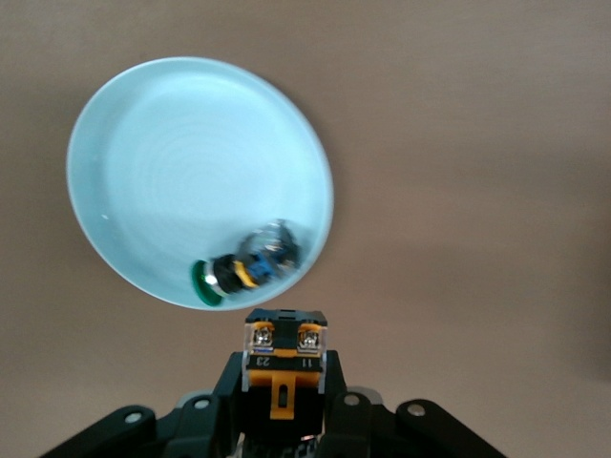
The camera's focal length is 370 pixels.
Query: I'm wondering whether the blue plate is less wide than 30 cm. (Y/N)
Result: Y
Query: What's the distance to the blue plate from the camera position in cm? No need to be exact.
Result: 26 cm
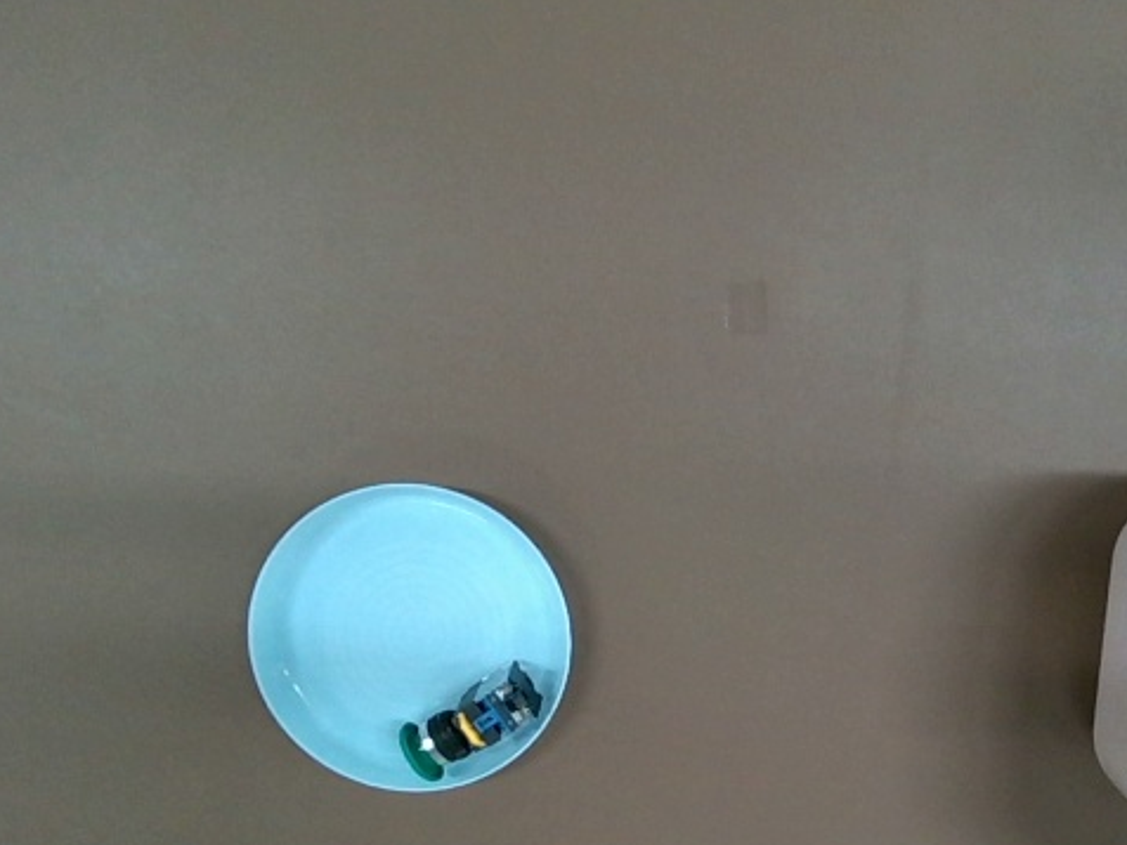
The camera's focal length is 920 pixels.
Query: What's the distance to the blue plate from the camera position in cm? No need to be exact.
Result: 54 cm
